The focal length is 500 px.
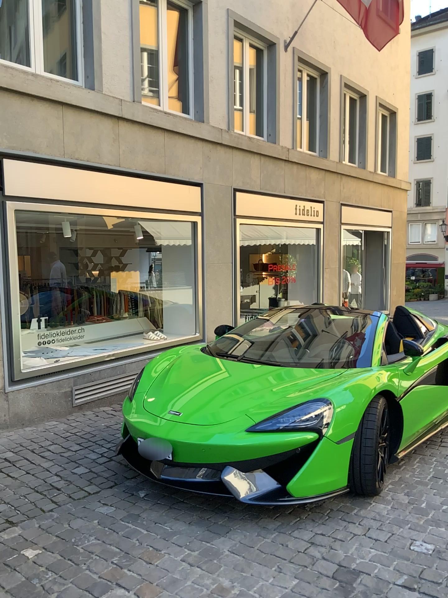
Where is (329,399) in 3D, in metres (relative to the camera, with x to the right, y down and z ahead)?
(0.64, 0.64, 2.98)

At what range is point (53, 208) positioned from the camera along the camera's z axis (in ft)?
14.9

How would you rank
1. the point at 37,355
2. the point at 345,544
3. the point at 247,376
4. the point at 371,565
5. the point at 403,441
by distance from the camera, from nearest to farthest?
the point at 371,565, the point at 345,544, the point at 247,376, the point at 403,441, the point at 37,355

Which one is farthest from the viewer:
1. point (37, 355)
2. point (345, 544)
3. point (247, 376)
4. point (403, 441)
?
point (37, 355)

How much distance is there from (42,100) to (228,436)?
340 cm

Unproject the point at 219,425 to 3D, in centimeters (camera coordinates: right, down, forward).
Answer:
(-2, 78, 292)

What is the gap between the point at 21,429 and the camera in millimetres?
4289

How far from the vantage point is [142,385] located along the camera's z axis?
3.70 m

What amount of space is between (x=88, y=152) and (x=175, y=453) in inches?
121

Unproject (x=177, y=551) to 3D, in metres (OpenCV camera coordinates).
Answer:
(-0.23, 1.31, 2.51)

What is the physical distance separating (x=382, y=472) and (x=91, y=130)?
3.89 metres

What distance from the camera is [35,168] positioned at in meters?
4.36

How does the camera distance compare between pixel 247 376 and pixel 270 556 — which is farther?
pixel 247 376

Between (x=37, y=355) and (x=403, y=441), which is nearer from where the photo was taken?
(x=403, y=441)

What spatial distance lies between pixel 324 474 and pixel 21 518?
5.86 feet

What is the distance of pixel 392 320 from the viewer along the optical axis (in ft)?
14.4

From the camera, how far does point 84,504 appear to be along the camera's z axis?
10.1 feet

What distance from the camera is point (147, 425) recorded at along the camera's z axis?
123 inches

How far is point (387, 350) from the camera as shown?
446 centimetres

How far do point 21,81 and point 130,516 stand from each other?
3.59m

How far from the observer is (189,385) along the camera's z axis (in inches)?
134

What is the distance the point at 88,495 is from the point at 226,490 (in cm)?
97

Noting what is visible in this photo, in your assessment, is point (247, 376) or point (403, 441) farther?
point (403, 441)
